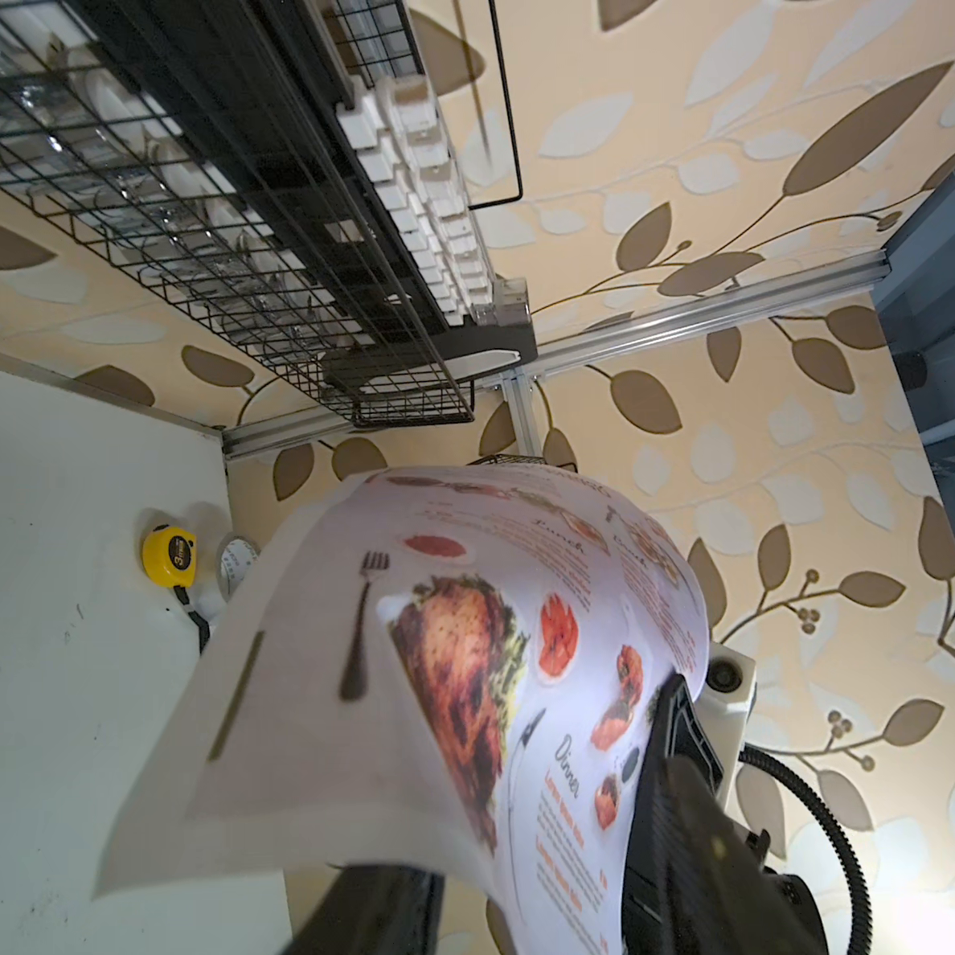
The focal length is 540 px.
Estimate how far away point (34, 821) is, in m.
0.404
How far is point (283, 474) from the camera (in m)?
0.797
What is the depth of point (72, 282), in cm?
42.3
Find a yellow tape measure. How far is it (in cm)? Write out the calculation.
Location: (169, 555)
Endpoints: (169, 525), (169, 588)
Span in pixels = 588 - 525 = 63 px
Real span: about 6.2 cm
Depth = focal length * real span / span in pixels = 540 * 6.2 / 63 = 53.1 cm
